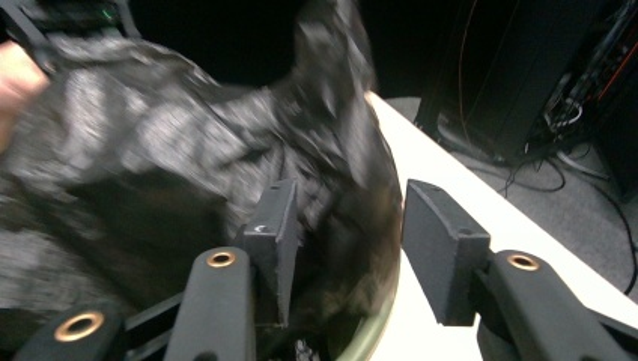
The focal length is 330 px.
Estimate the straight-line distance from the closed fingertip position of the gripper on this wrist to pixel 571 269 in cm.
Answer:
44.5

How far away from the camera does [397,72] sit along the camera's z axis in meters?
1.487

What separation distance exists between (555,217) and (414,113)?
2.623 ft

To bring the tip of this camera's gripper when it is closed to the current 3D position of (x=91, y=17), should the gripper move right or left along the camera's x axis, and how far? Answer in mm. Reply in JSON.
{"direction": "left", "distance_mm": 158}

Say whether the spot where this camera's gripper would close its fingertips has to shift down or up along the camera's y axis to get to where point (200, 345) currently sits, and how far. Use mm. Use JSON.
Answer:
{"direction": "down", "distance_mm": 17}

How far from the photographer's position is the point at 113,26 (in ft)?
0.722

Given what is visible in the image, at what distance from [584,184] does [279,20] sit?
5.469 feet

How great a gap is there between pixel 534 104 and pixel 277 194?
63.95 inches

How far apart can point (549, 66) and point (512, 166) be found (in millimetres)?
509

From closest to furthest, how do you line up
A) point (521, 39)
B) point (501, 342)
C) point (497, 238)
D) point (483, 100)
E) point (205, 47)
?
point (501, 342) < point (497, 238) < point (205, 47) < point (521, 39) < point (483, 100)

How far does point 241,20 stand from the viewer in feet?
3.342

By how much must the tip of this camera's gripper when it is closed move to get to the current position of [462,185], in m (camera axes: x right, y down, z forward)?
(0.221, 0.002, 0.409)

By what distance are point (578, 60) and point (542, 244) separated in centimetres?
152.4

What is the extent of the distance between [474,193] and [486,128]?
4.053ft

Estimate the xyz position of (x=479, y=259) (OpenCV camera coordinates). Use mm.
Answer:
(35, 17, 71)

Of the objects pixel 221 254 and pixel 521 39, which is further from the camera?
pixel 521 39

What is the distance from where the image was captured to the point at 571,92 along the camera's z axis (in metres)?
1.582

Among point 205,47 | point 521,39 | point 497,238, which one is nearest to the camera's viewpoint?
point 497,238

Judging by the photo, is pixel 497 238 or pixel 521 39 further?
pixel 521 39

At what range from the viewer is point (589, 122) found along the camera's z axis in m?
1.717

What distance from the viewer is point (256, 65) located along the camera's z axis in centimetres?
111.8

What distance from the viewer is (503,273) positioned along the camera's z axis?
63 millimetres

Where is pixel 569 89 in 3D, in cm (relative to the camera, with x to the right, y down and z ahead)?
(121.7, -44.1, 157.4)

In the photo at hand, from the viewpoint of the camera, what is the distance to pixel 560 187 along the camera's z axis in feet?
5.267

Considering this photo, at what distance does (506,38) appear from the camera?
132.5 cm

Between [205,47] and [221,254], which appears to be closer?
[221,254]

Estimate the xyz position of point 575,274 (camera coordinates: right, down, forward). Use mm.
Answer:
(323, 118, 407)
